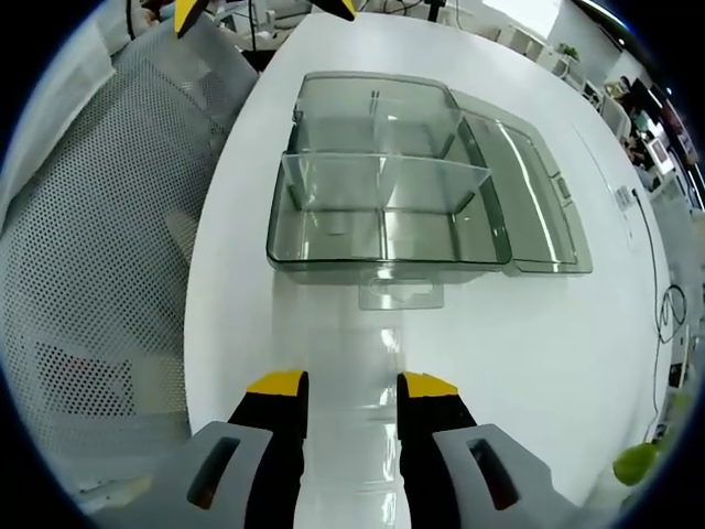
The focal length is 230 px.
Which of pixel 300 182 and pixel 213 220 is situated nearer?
pixel 300 182

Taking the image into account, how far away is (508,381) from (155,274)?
0.265m

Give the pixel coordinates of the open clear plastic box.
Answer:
(381, 209)

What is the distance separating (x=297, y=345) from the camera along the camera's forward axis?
0.421 feet

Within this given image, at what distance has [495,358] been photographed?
0.128 metres

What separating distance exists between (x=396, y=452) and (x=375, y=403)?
0.039m

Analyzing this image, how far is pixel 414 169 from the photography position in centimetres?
11.2

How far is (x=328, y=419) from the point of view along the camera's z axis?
116 millimetres

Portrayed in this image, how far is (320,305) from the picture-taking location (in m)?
0.136

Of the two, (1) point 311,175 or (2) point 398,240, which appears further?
(2) point 398,240

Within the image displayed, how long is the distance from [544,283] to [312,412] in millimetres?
197

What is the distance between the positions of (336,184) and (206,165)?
0.505 ft

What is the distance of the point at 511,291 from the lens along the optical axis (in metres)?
0.141

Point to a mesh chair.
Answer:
[98, 220]

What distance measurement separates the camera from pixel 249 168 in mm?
163

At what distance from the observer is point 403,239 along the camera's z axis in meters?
0.146

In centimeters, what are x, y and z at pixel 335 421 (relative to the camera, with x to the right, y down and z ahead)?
(-1.1, 9.0, 11.6)

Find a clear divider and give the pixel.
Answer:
[375, 330]

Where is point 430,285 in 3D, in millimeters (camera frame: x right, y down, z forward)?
(33, 7, 96)

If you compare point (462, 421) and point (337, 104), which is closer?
point (462, 421)
